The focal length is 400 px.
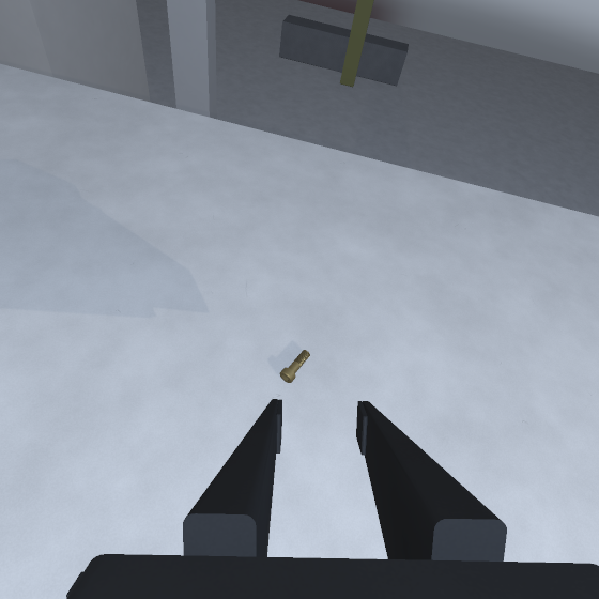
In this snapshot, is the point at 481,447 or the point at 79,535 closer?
the point at 79,535

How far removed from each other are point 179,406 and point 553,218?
399 mm

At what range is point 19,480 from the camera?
0.196 m

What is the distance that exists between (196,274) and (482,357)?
0.214 meters

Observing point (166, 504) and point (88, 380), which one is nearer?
point (166, 504)

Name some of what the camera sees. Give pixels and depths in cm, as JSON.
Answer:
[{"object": "bolt", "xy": [294, 367], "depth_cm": 24.9}]

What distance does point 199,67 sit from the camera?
1605mm

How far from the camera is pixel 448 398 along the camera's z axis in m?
0.259

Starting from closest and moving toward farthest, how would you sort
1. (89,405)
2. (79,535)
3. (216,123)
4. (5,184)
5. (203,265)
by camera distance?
(79,535)
(89,405)
(203,265)
(5,184)
(216,123)

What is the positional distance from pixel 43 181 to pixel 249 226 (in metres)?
0.175

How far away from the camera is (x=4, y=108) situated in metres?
0.392

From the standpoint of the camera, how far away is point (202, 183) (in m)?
0.362

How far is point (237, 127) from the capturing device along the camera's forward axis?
0.431m

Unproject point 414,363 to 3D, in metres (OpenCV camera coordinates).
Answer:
(0.078, 0.043, 0.272)

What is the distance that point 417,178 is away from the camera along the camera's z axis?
0.420m

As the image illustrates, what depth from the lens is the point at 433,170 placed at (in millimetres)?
2266

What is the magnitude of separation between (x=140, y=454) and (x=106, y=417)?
0.029 meters

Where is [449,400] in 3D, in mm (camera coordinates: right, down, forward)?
(97, 65, 258)
